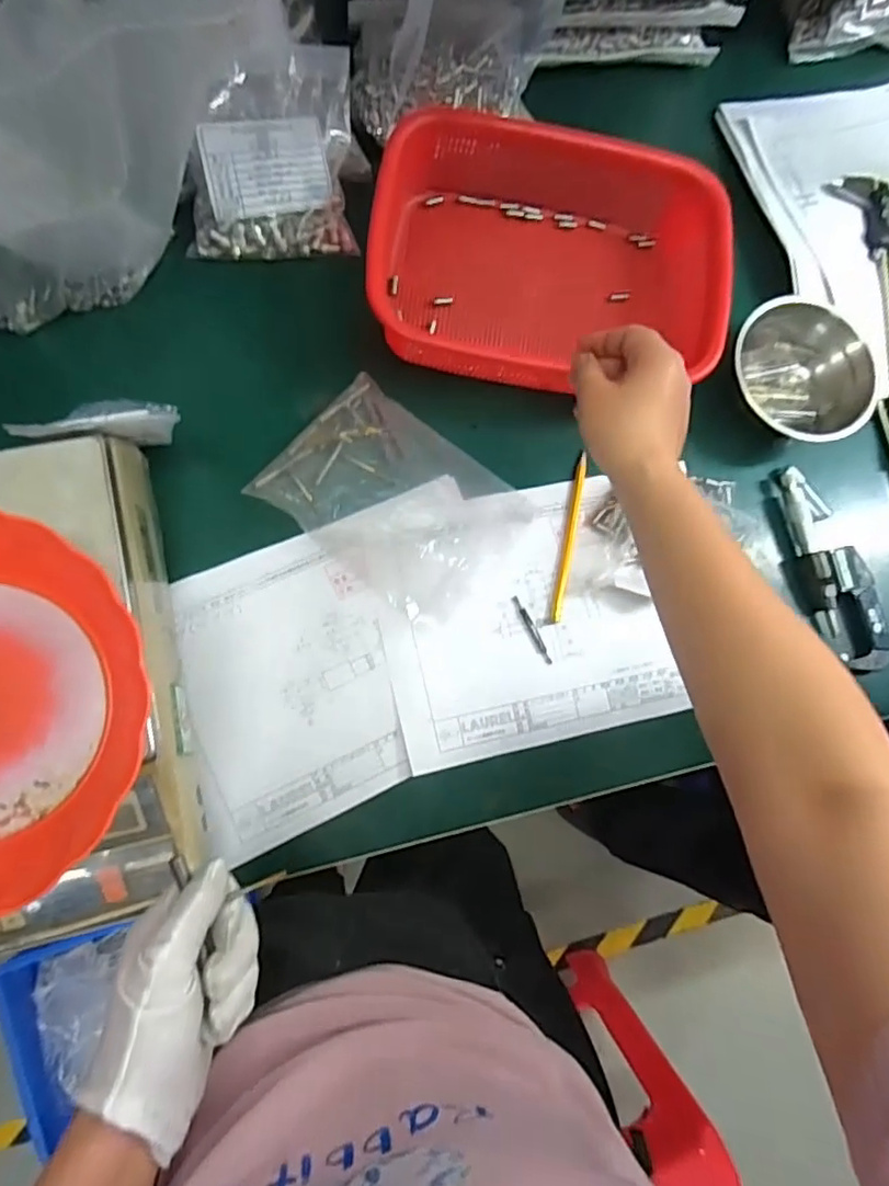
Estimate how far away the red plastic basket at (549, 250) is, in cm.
54.7
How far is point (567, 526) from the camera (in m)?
0.546
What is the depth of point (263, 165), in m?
0.511
